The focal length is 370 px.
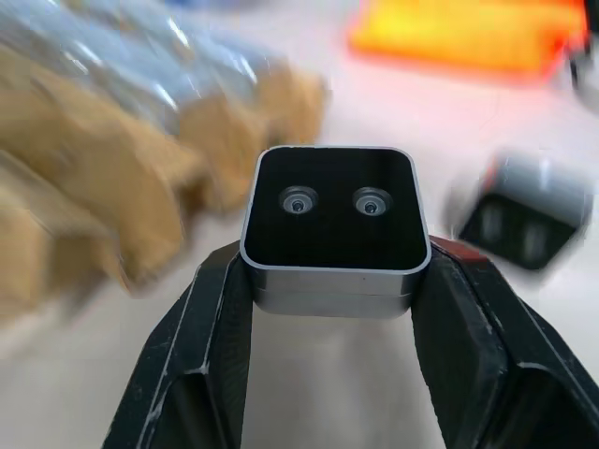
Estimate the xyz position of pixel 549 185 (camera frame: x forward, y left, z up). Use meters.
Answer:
(0.146, -0.102, 0.015)

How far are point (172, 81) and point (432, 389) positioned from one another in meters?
0.16

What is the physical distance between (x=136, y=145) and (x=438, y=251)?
4.26 inches

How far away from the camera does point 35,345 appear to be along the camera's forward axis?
11.4cm

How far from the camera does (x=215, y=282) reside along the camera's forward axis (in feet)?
0.24

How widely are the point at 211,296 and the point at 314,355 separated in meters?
0.06

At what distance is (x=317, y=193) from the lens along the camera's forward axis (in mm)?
96

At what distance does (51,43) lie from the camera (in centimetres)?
17.8

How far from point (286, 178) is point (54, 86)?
130mm

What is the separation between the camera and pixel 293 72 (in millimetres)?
176

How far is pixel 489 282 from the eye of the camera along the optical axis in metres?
0.07

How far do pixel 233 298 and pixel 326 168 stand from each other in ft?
0.15

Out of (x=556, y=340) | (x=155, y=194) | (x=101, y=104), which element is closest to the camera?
(x=556, y=340)

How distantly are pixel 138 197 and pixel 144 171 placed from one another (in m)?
0.01

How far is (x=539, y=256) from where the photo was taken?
0.15 metres

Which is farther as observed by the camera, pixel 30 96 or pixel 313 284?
pixel 30 96

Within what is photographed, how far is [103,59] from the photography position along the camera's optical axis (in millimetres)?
170

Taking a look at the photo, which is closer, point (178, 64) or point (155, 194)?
point (155, 194)

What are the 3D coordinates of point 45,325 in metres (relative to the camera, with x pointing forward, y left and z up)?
(0.119, 0.082, -0.033)

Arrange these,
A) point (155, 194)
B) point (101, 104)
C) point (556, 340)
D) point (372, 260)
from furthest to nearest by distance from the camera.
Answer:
1. point (101, 104)
2. point (155, 194)
3. point (372, 260)
4. point (556, 340)

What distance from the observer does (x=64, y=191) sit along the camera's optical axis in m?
0.11

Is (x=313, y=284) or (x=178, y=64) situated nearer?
(x=313, y=284)

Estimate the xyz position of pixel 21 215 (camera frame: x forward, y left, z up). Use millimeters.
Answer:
(98, 74, 2)
